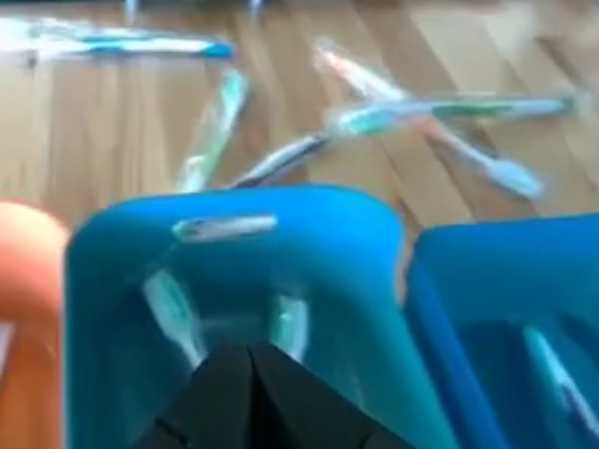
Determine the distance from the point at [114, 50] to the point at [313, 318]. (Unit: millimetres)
Just about 285mm.
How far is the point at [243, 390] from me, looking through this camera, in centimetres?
It's 8.3cm away.
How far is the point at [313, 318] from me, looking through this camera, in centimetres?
I'd say 32.5cm.
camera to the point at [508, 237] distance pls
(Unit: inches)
12.5in.
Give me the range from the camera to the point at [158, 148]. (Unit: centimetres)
Approximately 41.8cm.
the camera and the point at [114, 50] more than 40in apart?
Nope.
